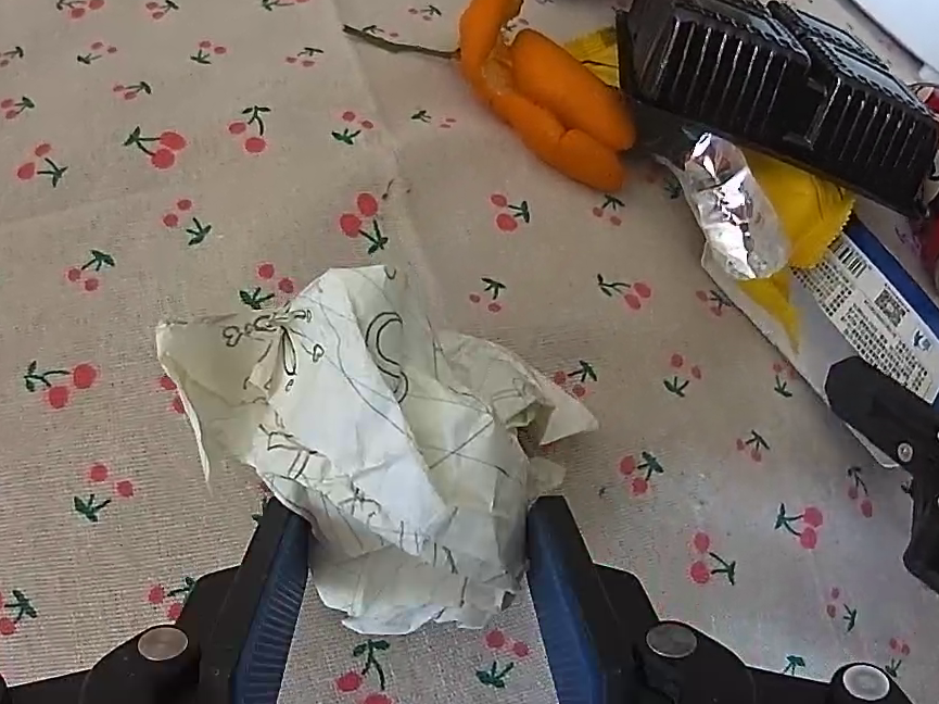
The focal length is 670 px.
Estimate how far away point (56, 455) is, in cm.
13.4
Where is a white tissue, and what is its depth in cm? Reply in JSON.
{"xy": [371, 418], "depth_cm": 9.5}
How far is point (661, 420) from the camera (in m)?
0.169
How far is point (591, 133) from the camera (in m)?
0.192
